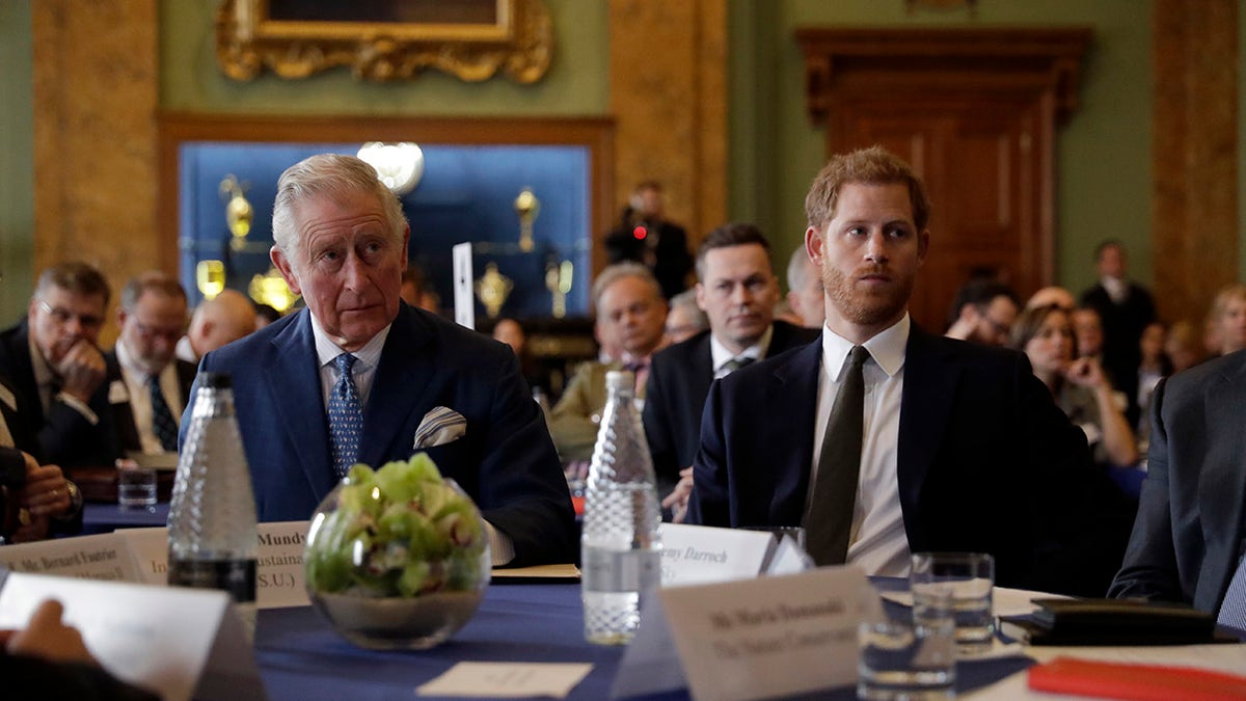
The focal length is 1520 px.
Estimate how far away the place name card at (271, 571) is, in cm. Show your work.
Edges: (114, 532), (310, 522)
True span ≈ 25.6 cm
Apparent span = √((310 - 114)² + (532 - 522)²) = 196 px
Depth = focal length × true span / apparent span = 1520 × 25.6 / 196 = 198.5 cm
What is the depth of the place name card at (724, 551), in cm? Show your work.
Edges: (660, 554), (772, 552)
True span ≈ 13.5 cm
Apparent span = √((772 - 660)² + (554 - 552)²) = 112 px
Depth = focal length × true span / apparent span = 1520 × 13.5 / 112 = 183.2 cm
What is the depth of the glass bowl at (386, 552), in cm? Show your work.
Edges: (415, 454), (415, 651)
True span ≈ 21.1 cm
Apparent span = 651 - 454 = 197 px
Depth = focal length × true span / apparent span = 1520 × 21.1 / 197 = 162.8 cm
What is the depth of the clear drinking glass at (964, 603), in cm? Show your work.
Edges: (961, 553), (962, 654)
True span ≈ 11.7 cm
Apparent span = √((962 - 961)² + (654 - 553)²) = 101 px
Depth = focal length × true span / apparent span = 1520 × 11.7 / 101 = 176.1 cm
